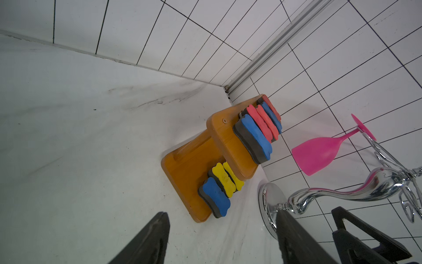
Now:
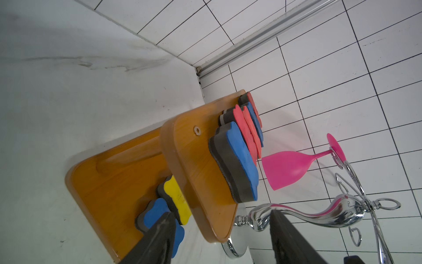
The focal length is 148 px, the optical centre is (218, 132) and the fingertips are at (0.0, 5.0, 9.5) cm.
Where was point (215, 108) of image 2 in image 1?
[236, 109]
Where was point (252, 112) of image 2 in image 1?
[267, 109]
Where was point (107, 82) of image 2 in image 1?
[171, 110]
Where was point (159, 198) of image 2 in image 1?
[209, 177]
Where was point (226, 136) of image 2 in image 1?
[241, 121]
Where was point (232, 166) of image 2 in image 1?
[248, 139]
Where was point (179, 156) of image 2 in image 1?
[216, 132]
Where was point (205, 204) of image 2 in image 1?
[235, 159]
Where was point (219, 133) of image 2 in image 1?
[238, 121]
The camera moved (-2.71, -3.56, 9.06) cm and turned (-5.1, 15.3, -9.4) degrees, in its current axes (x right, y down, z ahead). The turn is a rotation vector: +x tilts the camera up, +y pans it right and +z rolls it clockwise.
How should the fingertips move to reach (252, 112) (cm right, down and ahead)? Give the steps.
In image 1: (267, 109)
Lens distortion: small
Without the rotation = (267, 109) rotated by (5.1, -15.3, 9.4) degrees = (230, 102)
Disparity in x = 230 - 252 = -22 px
Pixels from centre = 230 - 218 = 12 px
Depth = (focal length · move right - pixels from centre · move ahead) / disparity = (148 · (-2.71) - 12 · 9.06) / (-22) = (-401.08 - 108.72) / (-22) = -509.8 / (-22) = 23.2 cm
Right of the camera ≈ 5.4 cm
Down from the camera ≈ -2.9 cm
From the fingertips = (right, down, depth) - fingertips = (5.4, -2.9, 23.2) - (0.0, 5.0, 9.5) = (5.4, -7.9, 13.7) cm
Would closing now pinch that exact spot? no
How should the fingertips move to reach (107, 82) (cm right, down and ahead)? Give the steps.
In image 1: (171, 110)
Lens distortion: small
Without the rotation = (171, 110) rotated by (5.1, -15.3, 9.4) degrees = (127, 80)
Disparity in x = 127 - 107 = 20 px
Pixels from centre = 127 - 218 = -91 px
Depth = (focal length · move right - pixels from centre · move ahead) / disparity = (148 · (-2.71) - (-91) · 9.06) / 20 = (-401.08 - (-824.46)) / 20 = 423.38 / 20 = 21.2 cm
Right of the camera ≈ -16.0 cm
Down from the camera ≈ -6.7 cm
From the fingertips = (right, down, depth) - fingertips = (-16.0, -6.7, 21.2) - (0.0, 5.0, 9.5) = (-16.0, -11.7, 11.7) cm
Would closing now pinch that exact spot? no
